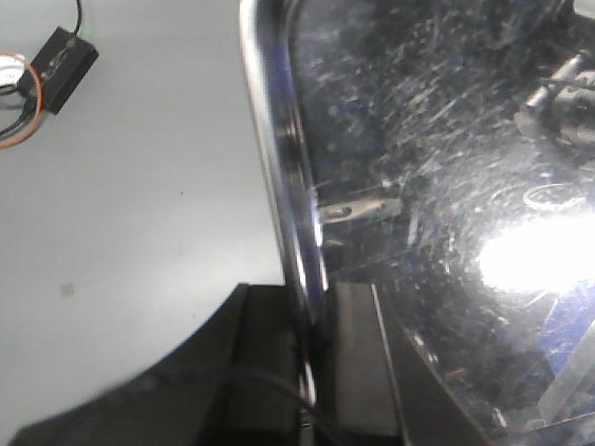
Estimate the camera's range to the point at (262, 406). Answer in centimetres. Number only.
8.1

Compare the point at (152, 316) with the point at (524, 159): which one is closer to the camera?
point at (524, 159)

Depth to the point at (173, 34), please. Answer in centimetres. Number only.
109.1

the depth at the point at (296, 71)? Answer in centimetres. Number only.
14.7

